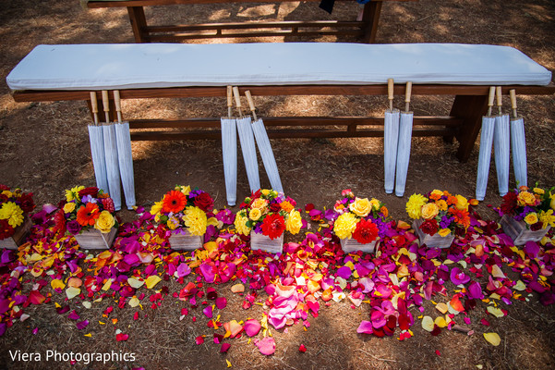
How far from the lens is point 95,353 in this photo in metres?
1.77

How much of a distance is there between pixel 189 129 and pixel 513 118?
8.74 feet

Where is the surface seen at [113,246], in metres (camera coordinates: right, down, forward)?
(-1.04, 0.39, 2.26)

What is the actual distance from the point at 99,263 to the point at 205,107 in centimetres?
204

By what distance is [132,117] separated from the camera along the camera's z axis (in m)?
3.53

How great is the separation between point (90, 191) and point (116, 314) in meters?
0.72

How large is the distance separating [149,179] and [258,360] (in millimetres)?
1650

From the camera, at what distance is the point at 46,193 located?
104 inches

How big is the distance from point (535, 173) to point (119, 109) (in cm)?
323

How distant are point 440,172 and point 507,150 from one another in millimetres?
508

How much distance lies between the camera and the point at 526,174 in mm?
2773

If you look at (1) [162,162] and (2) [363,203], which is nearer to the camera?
(2) [363,203]

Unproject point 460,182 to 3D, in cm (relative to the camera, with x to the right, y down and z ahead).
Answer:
(145, -2, 285)

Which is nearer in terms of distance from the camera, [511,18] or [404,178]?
[404,178]

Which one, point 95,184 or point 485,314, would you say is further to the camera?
point 95,184

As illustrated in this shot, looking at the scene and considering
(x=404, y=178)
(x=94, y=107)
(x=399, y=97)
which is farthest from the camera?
(x=399, y=97)

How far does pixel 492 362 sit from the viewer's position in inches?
69.8

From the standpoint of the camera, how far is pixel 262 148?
2.43 m

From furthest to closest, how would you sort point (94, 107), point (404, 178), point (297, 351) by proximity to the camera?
point (404, 178), point (94, 107), point (297, 351)

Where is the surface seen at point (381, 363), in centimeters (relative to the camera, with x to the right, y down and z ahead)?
(51, 87, 176)

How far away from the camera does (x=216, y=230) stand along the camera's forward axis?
237cm

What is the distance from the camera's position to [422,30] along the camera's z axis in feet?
16.8

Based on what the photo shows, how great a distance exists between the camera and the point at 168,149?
3.12 metres
